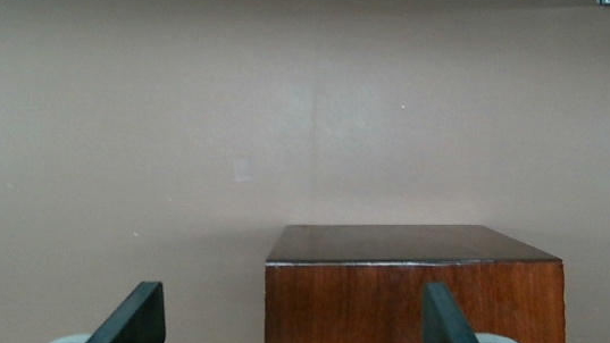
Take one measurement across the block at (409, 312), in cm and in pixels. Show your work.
Real size ≈ 25.4 cm
Endpoints: (266, 312), (563, 312)
Size in pixels = 563 - 266 = 297 px
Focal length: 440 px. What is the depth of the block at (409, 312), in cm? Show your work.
Depth = focal length * real size / size in pixels = 440 * 25.4 / 297 = 37.6 cm
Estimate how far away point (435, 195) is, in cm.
58.3
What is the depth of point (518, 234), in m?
0.579
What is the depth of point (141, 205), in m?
0.582
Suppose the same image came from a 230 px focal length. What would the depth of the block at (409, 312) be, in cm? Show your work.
Depth = focal length * real size / size in pixels = 230 * 25.4 / 297 = 19.7 cm
